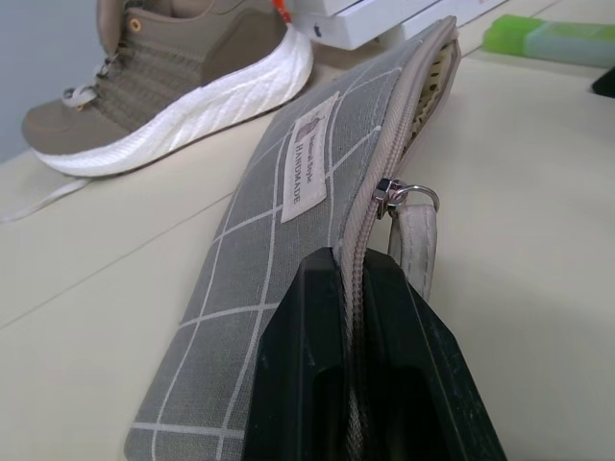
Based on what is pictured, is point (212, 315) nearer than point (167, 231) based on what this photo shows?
Yes

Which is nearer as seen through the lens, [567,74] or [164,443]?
[164,443]

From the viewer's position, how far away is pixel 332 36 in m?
0.297

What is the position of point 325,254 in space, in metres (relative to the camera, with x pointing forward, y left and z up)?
(0.084, -0.004, -0.005)

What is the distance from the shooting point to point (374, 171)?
96 millimetres

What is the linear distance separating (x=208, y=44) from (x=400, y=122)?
23.2cm

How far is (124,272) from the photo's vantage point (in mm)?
220

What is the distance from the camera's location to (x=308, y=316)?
65 mm

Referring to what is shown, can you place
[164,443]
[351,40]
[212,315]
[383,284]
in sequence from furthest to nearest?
[351,40] > [212,315] > [164,443] > [383,284]

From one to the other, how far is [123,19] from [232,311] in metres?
0.262

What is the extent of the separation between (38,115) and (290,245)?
0.346 meters

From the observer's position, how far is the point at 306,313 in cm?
6.5

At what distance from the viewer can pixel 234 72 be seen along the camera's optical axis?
0.965ft

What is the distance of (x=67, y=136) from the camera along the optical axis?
1.048 feet

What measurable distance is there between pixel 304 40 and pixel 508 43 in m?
0.154

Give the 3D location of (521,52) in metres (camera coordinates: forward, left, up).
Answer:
(0.245, -0.139, 0.118)

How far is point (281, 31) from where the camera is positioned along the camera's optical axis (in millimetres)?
300

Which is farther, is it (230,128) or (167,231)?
(230,128)

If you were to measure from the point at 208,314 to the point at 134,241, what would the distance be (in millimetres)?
134

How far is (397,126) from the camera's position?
103 mm

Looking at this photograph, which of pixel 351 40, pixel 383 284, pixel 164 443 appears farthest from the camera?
pixel 351 40

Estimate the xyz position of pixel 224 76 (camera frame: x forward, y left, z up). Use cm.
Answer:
(29.5, 6.5, 12.2)

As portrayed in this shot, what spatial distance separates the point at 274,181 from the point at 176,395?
0.081 meters
